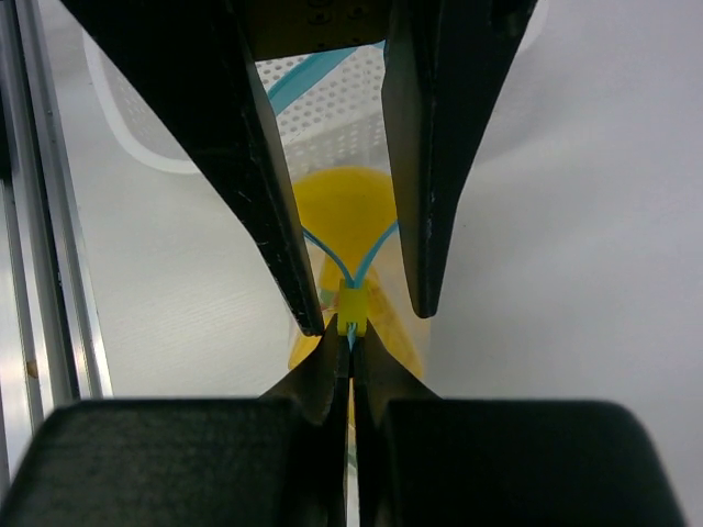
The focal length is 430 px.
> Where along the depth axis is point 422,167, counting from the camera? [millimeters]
Approximately 89 mm
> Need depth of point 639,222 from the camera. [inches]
Approximately 14.3 in
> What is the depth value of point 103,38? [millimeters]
Approximately 62 mm
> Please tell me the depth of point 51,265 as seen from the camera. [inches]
Approximately 14.6 in
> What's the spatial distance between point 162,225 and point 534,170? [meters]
Approximately 0.333 m
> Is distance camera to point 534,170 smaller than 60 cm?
Yes
